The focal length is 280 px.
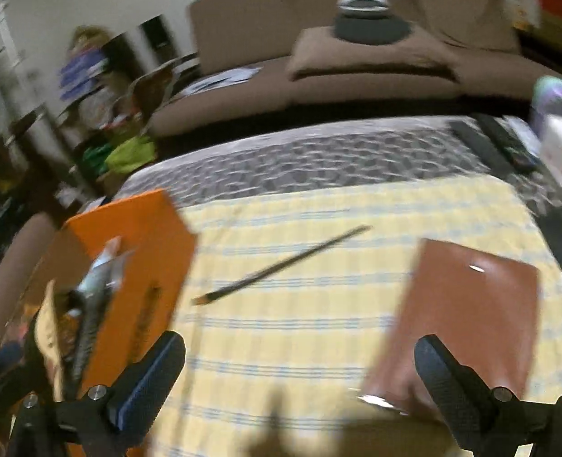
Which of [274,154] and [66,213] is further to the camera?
[66,213]

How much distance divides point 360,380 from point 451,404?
143mm

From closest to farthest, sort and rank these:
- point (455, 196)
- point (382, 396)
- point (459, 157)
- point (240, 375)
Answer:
point (382, 396) < point (240, 375) < point (455, 196) < point (459, 157)

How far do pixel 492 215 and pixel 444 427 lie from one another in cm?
24.1

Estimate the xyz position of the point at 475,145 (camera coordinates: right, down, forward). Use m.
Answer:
(0.300, -0.138, 0.347)

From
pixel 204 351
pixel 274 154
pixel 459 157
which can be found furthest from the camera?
pixel 274 154

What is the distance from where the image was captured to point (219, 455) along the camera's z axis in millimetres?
169

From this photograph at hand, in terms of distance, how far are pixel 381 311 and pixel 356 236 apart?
0.094 meters

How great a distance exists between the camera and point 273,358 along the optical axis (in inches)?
8.84

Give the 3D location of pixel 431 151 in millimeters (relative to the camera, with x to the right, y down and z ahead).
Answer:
(228, -123, 373)

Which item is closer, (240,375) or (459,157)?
(240,375)

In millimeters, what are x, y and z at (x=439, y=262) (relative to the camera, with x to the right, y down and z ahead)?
(152, 31, 236)

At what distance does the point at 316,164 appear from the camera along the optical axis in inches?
16.41

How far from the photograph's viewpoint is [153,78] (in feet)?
3.399

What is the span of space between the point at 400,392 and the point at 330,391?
0.055 m

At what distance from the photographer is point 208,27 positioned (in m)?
1.215

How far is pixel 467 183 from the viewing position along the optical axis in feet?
1.001

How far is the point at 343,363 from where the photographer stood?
205 millimetres

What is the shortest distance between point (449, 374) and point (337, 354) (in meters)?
0.154

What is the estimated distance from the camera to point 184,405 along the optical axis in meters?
0.207

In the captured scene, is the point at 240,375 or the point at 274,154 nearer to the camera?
the point at 240,375

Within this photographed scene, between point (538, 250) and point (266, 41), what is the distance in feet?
4.766

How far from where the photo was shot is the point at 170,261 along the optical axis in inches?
11.45
